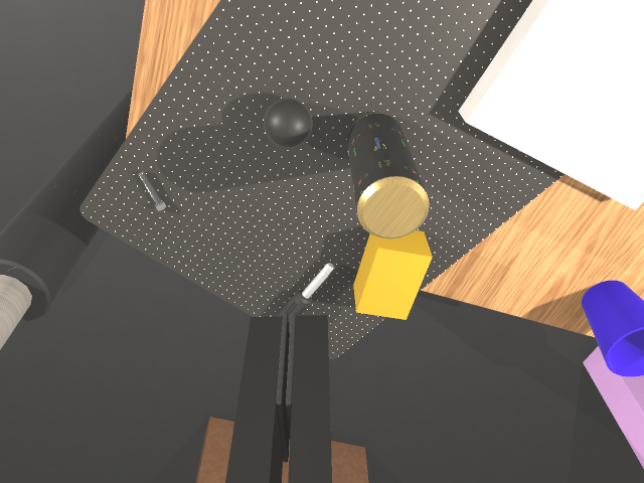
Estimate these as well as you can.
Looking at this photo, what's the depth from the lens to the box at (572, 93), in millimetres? Somewhere near 430 mm.
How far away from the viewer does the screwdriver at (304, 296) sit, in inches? Around 22.5 in.
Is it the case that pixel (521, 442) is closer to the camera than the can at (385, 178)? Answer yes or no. no
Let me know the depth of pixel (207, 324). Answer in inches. Around 60.7 in.
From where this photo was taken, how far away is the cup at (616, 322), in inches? That's 21.0 in.
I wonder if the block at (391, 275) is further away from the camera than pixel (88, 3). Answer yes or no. no
